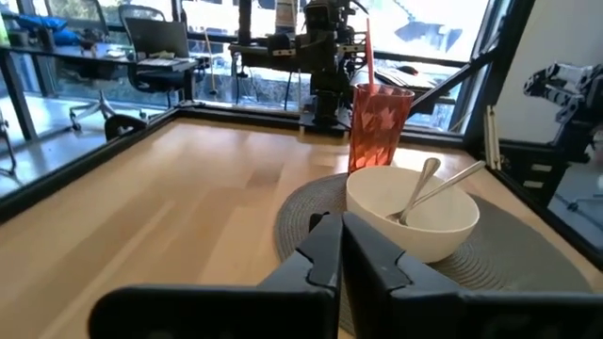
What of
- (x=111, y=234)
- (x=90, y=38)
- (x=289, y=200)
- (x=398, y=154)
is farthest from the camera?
(x=90, y=38)

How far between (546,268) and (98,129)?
3.251 meters

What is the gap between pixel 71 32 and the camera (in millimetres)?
2145

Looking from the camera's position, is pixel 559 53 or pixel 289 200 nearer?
pixel 289 200

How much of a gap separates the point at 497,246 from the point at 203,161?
0.468m

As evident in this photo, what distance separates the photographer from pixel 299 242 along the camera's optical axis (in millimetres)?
365

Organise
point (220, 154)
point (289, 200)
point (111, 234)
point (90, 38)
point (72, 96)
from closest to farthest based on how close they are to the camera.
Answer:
point (111, 234) → point (289, 200) → point (220, 154) → point (90, 38) → point (72, 96)

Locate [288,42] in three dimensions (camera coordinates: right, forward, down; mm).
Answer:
(-31, 609, -258)

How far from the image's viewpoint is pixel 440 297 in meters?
0.040

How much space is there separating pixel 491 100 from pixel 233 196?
586 mm

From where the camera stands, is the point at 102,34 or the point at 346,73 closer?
the point at 346,73

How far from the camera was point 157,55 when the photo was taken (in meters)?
1.908

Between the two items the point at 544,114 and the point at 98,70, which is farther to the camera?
the point at 98,70

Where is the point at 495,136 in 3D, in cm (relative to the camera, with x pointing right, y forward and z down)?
(40.8, 64.7, -7.6)

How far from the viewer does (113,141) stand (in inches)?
21.20

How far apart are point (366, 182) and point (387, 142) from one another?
0.091m

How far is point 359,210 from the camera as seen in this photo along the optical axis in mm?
354

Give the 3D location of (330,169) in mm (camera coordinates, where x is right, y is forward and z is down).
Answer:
(48, 562, -5)

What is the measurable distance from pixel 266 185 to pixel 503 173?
0.479 m

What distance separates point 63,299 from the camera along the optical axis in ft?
0.857

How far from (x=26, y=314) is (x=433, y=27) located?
3.294 m

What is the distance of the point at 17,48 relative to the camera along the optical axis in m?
1.830

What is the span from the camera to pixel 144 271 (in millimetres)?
299
